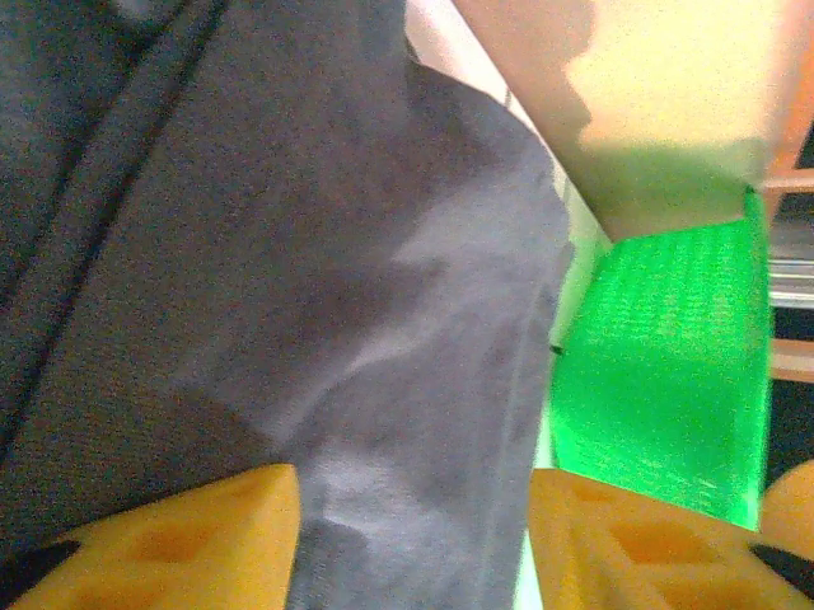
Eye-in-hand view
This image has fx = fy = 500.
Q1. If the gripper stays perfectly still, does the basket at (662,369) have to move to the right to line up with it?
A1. No

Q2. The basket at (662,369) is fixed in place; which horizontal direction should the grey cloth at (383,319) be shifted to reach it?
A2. Right

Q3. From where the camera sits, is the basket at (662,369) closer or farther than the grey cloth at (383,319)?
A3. Farther

